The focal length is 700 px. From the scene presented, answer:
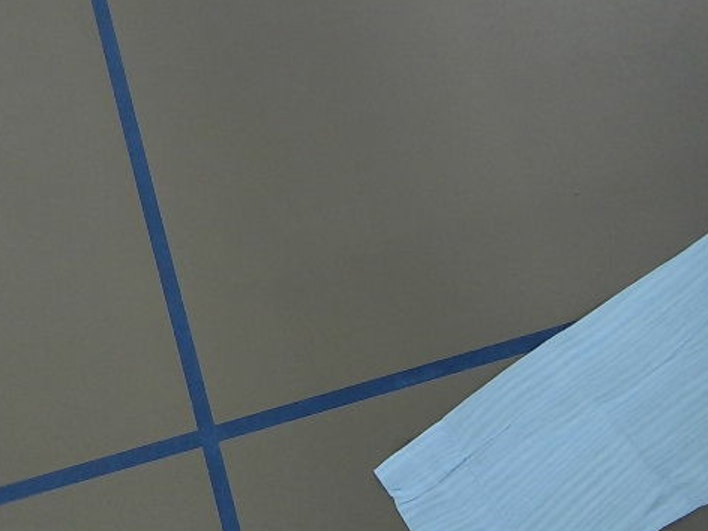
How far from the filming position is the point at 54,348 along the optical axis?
413 millimetres

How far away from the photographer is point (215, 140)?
43.8cm

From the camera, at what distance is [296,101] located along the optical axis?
0.444m

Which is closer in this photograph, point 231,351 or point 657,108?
point 231,351

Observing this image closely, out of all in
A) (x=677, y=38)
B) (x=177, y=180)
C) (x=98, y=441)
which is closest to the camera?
(x=98, y=441)

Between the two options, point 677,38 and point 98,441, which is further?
point 677,38

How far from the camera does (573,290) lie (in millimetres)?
433

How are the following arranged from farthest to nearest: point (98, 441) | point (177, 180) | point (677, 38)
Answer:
point (677, 38)
point (177, 180)
point (98, 441)

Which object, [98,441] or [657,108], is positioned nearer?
[98,441]

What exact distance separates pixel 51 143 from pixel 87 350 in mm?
134

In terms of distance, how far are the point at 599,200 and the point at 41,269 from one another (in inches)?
13.69

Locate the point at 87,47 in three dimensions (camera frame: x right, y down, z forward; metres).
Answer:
(-0.173, -0.142, 0.444)

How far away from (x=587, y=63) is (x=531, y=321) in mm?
171

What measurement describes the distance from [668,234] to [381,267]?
178 mm

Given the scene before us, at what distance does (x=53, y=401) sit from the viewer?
408mm

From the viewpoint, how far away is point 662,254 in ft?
1.438

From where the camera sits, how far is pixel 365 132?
443mm

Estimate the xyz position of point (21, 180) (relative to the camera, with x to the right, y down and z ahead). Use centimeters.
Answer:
(-20.9, -5.3, 42.8)

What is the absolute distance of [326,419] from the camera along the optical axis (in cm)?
41.4

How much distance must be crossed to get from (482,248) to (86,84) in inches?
10.71

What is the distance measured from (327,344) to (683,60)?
29.2cm

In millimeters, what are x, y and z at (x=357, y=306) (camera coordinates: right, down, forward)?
(2, 25, 425)

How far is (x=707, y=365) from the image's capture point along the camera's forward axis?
42.7cm
